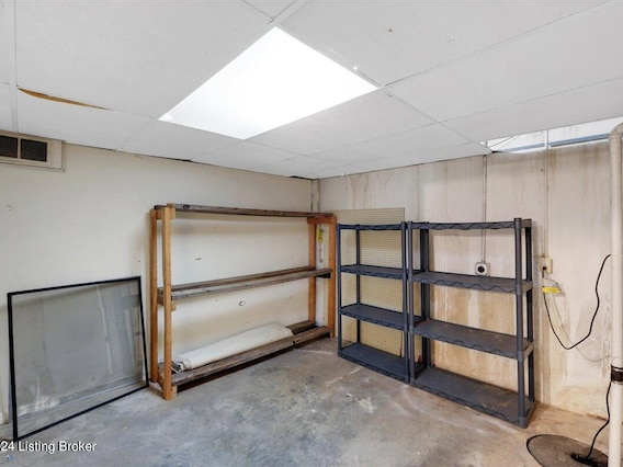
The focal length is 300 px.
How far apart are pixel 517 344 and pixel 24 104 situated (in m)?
3.39

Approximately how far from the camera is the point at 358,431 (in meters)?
2.10

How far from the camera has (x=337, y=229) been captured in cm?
328

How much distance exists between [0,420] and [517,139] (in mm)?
4382

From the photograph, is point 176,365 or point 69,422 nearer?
point 69,422

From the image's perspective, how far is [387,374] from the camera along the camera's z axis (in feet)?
9.38

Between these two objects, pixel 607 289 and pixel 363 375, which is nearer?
pixel 607 289

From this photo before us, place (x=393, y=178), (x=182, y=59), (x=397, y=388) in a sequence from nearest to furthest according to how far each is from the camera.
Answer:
1. (x=182, y=59)
2. (x=397, y=388)
3. (x=393, y=178)

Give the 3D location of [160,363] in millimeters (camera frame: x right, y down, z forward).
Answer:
(-1388, 1202, 2868)

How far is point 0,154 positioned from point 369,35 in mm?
2575

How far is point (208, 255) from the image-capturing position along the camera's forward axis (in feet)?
10.5

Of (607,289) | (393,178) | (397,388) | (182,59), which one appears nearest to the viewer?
(182,59)

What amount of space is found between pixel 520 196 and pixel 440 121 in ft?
3.78

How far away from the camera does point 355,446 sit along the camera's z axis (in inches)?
77.0

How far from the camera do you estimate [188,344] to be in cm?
305

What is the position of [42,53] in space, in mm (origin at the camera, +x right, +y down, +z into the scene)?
(-1008, -677, 1183)

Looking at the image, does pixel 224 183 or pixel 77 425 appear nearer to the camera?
pixel 77 425

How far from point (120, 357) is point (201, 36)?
2621 millimetres

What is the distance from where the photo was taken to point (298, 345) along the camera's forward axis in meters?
3.59

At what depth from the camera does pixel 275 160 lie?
2.94 m

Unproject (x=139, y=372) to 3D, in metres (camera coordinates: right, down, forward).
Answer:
(-1.49, 1.21, 2.72)

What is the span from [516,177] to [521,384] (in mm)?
1579

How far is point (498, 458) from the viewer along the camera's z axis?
1804 millimetres
